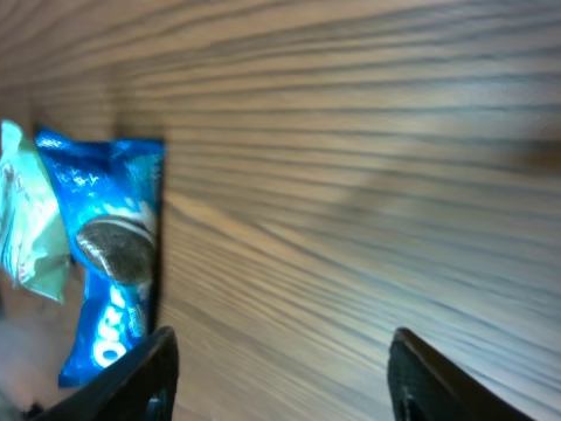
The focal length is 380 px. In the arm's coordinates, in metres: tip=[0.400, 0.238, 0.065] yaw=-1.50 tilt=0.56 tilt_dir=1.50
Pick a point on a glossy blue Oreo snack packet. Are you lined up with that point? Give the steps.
Glossy blue Oreo snack packet: pixel (104, 173)
Where the gripper would land: (377, 243)
Offset right in the image ≈ -0.138 m
Offset up in the image ≈ 0.014 m
Image right, in the arm's axes = (cos(yaw), sin(yaw)) = (cos(-1.50), sin(-1.50)) = (0.071, -0.997)
Image up, in the arm's axes = (-sin(yaw), cos(yaw)) = (0.997, 0.071)
Move = offset right × image right + offset up × image up = -0.138 × (0.071, -0.997) + 0.014 × (0.997, 0.071) = (0.004, 0.139) m
New position = tip + move = (0.400, 0.238) + (0.004, 0.139) = (0.404, 0.377) m
Length of the move = √(0.004² + 0.139²) = 0.139 m
Lined up (within 0.02 m)? 0.139 ≥ 0.02, so no
